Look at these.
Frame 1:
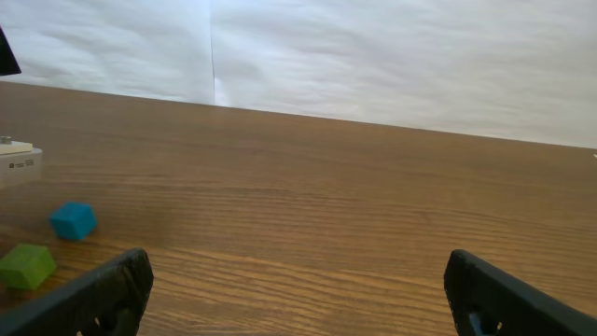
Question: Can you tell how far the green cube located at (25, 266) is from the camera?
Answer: about 0.253 m

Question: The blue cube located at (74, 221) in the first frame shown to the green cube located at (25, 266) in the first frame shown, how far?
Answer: about 0.060 m

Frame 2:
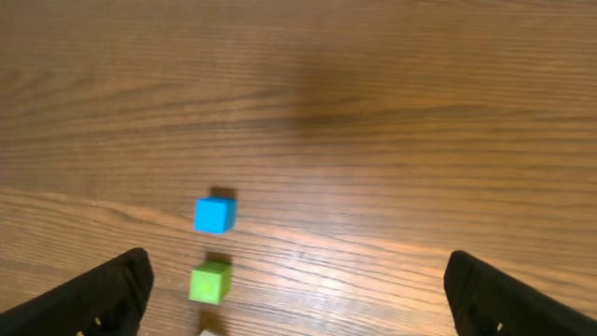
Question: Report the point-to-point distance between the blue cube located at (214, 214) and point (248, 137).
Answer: about 0.075 m

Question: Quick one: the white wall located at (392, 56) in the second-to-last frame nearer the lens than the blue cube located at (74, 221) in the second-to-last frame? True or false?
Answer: false

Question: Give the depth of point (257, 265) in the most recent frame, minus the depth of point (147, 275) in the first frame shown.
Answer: 0.175 m

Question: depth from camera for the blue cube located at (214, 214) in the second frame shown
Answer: about 0.256 m

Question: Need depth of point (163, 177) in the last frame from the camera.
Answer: about 0.291 m

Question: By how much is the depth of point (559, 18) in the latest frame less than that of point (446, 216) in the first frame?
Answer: 0.154 m

